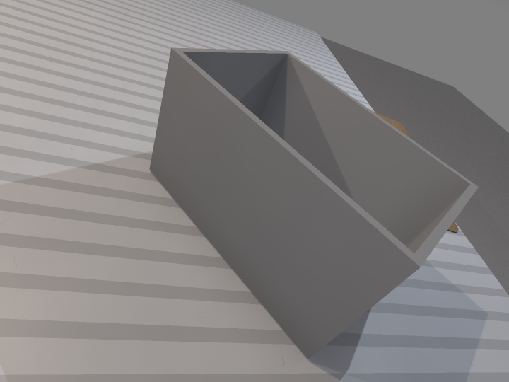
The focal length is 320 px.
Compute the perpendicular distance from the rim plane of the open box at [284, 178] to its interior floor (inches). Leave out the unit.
4.9
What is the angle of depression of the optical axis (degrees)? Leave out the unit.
39
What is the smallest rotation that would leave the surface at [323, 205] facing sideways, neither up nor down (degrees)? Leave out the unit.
0
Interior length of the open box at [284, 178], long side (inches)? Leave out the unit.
8.6
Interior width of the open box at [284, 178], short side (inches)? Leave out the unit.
5.5
